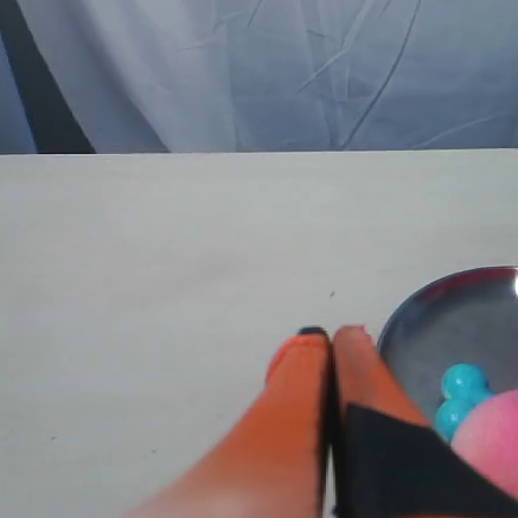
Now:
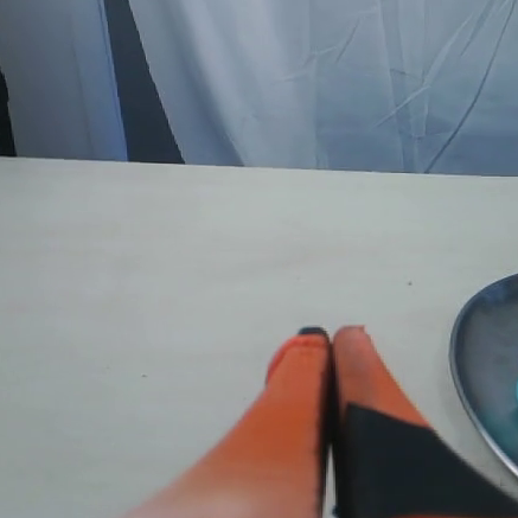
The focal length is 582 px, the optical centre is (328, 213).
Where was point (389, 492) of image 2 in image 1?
on the gripper
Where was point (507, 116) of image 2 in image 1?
[430, 77]
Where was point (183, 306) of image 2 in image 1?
[91, 345]
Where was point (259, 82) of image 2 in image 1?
[164, 49]
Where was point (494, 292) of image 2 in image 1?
[416, 302]
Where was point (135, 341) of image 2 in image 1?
[40, 397]
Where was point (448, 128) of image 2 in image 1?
[371, 91]
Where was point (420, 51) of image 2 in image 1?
[337, 12]
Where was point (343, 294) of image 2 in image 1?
[263, 313]
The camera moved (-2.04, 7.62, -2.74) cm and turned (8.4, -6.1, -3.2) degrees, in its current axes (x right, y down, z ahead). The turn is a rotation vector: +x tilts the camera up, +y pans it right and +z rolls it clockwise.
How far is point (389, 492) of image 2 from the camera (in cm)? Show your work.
Same point in image 1: it moves with the camera, so can't triangulate
Depth by eye ≈ 6.4 cm
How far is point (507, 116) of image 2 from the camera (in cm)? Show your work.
Same point in image 1: (430, 77)
Lens distortion: small
Corrected for the turn = (430, 77) rotated by (-8.4, 6.1, 3.2) degrees = (497, 170)
Shift in y = 170 − 116 = 54 px
Pixels from centre = 170 − 213 = -43 px
Depth = (focal length × move down − pixels from centre × move ahead) / shift = (582 × 7.62 − (-43) × (-2.74)) / 54 = (4434.84 − 117.82) / 54 = 4317.02 / 54 = 79.9 cm
